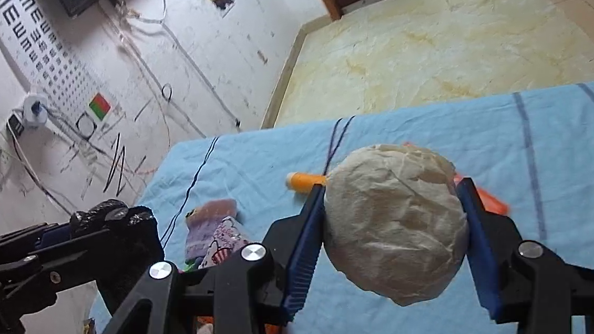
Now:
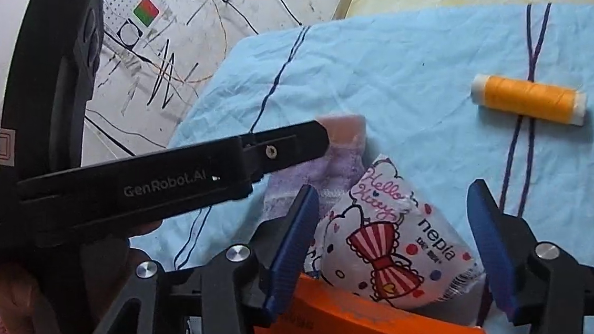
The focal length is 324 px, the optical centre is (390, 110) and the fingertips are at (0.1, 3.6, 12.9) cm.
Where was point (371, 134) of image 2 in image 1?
[242, 210]
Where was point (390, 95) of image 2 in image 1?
[253, 187]
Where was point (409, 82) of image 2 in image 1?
[264, 178]
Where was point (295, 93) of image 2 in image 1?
[205, 186]
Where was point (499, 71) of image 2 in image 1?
[309, 169]
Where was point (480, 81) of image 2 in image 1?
[288, 177]
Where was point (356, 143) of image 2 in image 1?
[228, 215]
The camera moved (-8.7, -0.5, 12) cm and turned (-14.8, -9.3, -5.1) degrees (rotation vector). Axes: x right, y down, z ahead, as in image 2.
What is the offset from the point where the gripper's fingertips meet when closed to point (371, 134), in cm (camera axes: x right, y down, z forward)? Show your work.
Match in image 1: (242, 210)
Lens distortion: too large to triangulate
Depth ~ 18.6 cm
Right of the camera = (x - centre x) * depth / focal length = (371 - 390) * 18.6 / 324 = -1.1 cm
Down from the camera = (y - centre y) * depth / focal length = (134 - 110) * 18.6 / 324 = 1.4 cm
From the fingertips = (right, down, depth) - fingertips = (-1.1, 1.4, 18.6) - (0.1, 3.6, 12.9) = (-1.2, -2.2, 5.7) cm
Is that point where the fingertips would close? no
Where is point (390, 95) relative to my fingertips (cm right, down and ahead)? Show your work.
Match in image 1: (253, 187)
Lens distortion: too large to triangulate
Depth ~ 19.7 cm
Right of the camera = (x - centre x) * depth / focal length = (390 - 390) * 19.7 / 324 = 0.0 cm
Down from the camera = (y - centre y) * depth / focal length = (95 - 110) * 19.7 / 324 = -0.9 cm
From the fingertips = (right, down, depth) - fingertips = (0.0, -0.9, 19.7) - (0.1, 3.6, 12.9) = (-0.1, -4.5, 6.8) cm
Is that point where the fingertips would close? no
